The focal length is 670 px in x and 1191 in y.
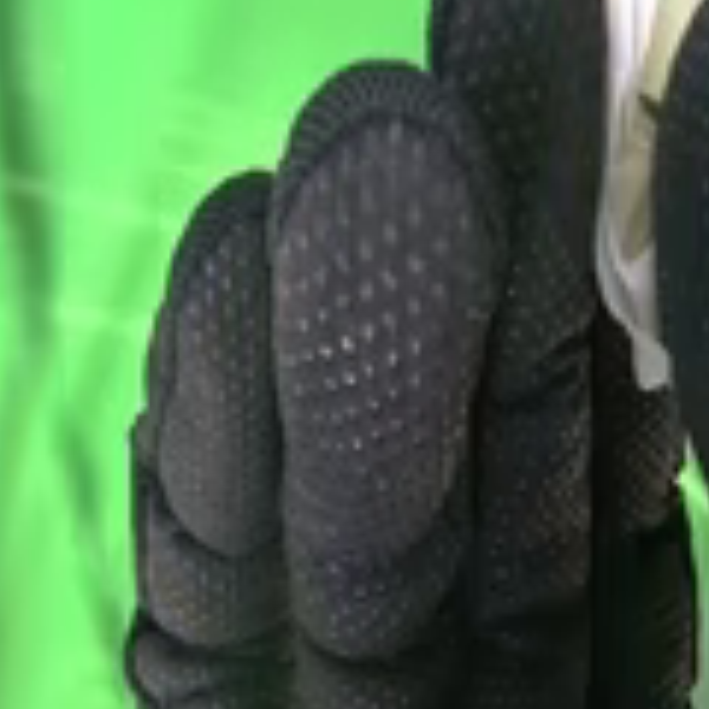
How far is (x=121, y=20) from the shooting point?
3.611ft

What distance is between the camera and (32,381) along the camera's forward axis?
116.5 centimetres

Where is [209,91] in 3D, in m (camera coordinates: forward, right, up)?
(1.107, -0.220, 0.229)

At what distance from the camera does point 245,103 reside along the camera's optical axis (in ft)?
3.630

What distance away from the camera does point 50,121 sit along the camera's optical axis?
1122mm

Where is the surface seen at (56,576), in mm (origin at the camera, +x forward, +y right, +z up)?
(1183, -494, -212)

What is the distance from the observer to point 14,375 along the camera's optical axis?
1.165m

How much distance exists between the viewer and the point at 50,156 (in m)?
1.128

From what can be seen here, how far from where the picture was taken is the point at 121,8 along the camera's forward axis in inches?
43.23

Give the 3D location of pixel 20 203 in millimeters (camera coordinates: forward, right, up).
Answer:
(1135, -514, 129)

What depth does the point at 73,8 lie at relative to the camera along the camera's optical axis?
1102mm

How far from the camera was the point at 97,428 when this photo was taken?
1168 millimetres
